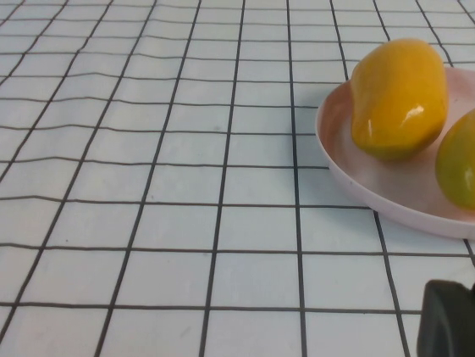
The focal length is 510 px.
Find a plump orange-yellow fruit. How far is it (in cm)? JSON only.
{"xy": [400, 88], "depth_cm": 30.7}
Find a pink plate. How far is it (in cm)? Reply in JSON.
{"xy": [400, 190], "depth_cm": 31.7}
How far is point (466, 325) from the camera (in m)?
0.09
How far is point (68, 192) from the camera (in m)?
0.32
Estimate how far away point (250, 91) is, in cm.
41.6
